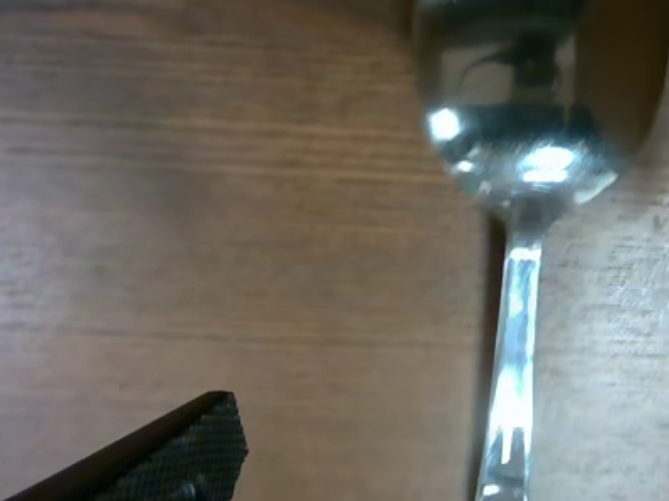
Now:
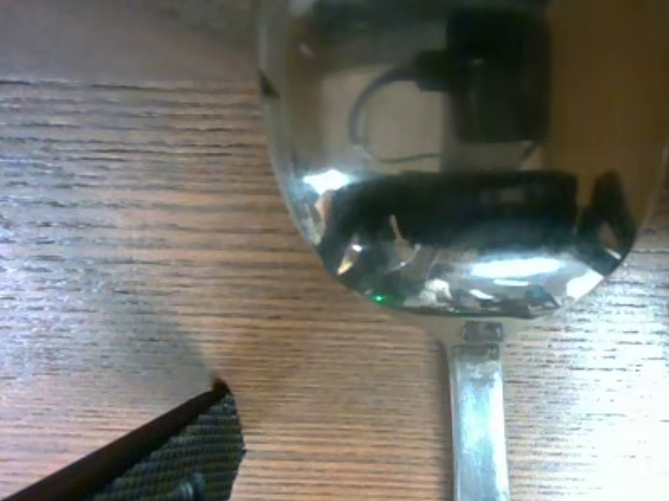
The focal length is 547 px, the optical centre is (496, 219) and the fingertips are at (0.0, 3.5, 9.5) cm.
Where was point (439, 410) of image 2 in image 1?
[483, 302]
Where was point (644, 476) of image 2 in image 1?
[629, 359]
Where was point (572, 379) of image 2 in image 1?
[582, 275]
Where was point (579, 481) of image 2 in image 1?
[581, 364]
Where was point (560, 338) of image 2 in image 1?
[576, 243]
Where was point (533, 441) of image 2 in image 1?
[550, 328]
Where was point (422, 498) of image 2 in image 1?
[460, 378]
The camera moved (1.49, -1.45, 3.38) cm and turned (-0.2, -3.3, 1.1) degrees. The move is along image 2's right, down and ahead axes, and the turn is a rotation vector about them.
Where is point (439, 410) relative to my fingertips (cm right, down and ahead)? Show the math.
Match in image 1: (483, 302)
Lens distortion: small
With the camera's turn undone = (483, 302) rotated by (0.2, 3.3, -1.1) degrees = (516, 300)
Shift in y = 300 - 410 = -110 px
Pixels from centre = 300 - 219 = 81 px
Depth = (focal length × move down - pixels from centre × move ahead) / shift = (547 × (-1.45) - 81 × 3.38) / (-110) = (-793.15 - 273.78) / (-110) = -1066.93 / (-110) = 9.7 cm
Right of the camera = (x - centre x) × depth / focal length = (439 - 496) × 9.7 / 547 = -1.0 cm
Down from the camera = (y - centre y) × depth / focal length = (410 - 219) × 9.7 / 547 = 3.4 cm
From the fingertips = (right, down, depth) - fingertips = (-1.0, 3.4, 9.7) - (0.0, 3.5, 9.5) = (-1.0, -0.1, 0.2) cm
Between the fingers? yes
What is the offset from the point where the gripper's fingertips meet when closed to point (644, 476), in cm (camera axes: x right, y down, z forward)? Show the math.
Match in image 1: (629, 359)
Lens distortion: small
With the camera's turn undone = (629, 359) rotated by (0.2, 3.3, -1.1) degrees = (665, 356)
Shift in y = 356 - 476 = -120 px
Pixels from centre = 356 - 219 = 137 px
Depth = (focal length × move down - pixels from centre × move ahead) / shift = (547 × (-1.45) - 137 × 3.38) / (-120) = (-793.15 - 463.06) / (-120) = -1256.21 / (-120) = 10.5 cm
Right of the camera = (x - centre x) × depth / focal length = (644 - 496) × 10.5 / 547 = 2.8 cm
Down from the camera = (y - centre y) × depth / focal length = (476 - 219) × 10.5 / 547 = 4.9 cm
From the fingertips = (right, down, depth) - fingertips = (2.8, 4.9, 10.5) - (0.0, 3.5, 9.5) = (2.8, 1.4, 1.0) cm
Between the fingers? maybe
